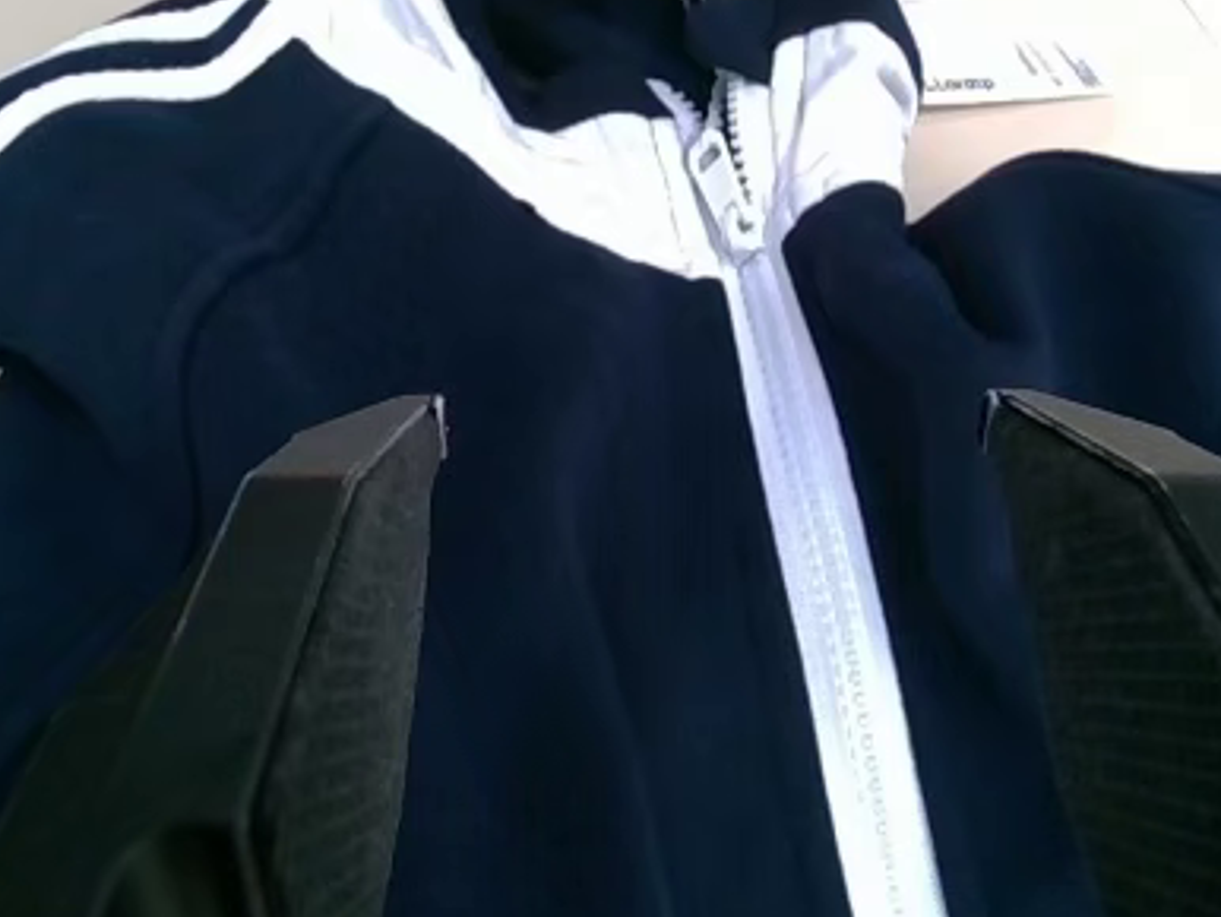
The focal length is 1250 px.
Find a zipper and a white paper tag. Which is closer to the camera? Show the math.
Zipper: at (798, 437), depth ~ 21.3 cm
White paper tag: at (988, 45), depth ~ 36.4 cm
Comparison: 21.3 < 36.4
Closer: zipper
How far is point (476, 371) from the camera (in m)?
0.209
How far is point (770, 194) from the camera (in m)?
0.244
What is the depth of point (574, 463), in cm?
20.0
